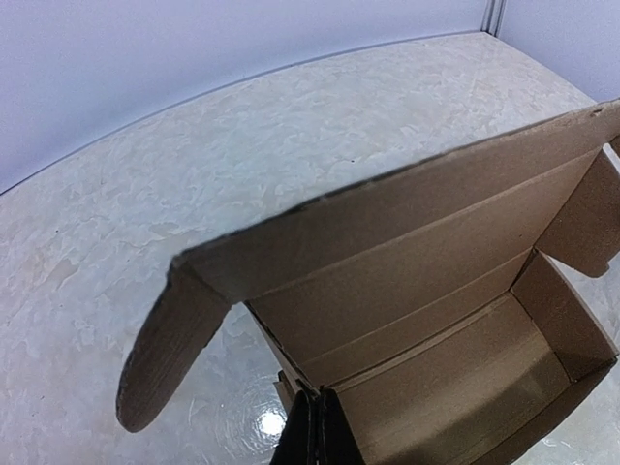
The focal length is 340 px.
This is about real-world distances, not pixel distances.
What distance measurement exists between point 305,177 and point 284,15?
11.18 inches

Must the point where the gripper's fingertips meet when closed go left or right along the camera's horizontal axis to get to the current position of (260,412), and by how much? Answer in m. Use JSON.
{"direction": "left", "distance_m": 0.033}

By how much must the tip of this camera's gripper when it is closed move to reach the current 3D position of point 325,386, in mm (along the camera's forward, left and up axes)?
(104, -8, -44)

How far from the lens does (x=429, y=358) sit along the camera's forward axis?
20.6cm

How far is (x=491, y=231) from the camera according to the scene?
0.442ft

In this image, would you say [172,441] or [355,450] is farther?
[172,441]

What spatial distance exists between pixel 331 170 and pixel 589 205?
22.1 cm

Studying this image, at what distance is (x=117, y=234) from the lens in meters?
0.28

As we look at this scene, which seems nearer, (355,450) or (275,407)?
(355,450)

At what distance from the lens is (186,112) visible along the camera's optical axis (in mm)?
390

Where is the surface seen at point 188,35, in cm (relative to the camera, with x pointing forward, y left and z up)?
(37.8, 16.1, 26.0)

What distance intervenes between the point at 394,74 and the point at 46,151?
50.4 cm

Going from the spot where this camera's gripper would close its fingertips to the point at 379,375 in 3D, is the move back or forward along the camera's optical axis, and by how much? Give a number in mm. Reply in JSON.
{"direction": "forward", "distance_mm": 109}

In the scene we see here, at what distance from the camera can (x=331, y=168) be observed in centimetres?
31.6

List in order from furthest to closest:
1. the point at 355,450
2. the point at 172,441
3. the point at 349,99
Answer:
the point at 349,99 > the point at 172,441 > the point at 355,450

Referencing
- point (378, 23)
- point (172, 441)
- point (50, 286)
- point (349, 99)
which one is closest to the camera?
point (172, 441)

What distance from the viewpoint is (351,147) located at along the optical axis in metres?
0.33

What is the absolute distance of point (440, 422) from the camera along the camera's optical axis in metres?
0.18

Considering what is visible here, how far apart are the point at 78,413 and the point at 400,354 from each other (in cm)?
23.5

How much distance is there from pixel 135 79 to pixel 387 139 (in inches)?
13.18

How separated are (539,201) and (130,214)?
32.1 centimetres

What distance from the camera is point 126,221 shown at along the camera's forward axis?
0.951 feet

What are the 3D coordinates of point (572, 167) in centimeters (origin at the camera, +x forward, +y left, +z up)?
(12.1, -11.8, 3.0)

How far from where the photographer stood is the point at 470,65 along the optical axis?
449mm

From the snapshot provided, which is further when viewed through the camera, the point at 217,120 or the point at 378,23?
the point at 378,23

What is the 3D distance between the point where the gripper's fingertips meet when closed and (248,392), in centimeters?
12.4

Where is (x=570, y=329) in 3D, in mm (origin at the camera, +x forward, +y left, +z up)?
(180, -176, -66)
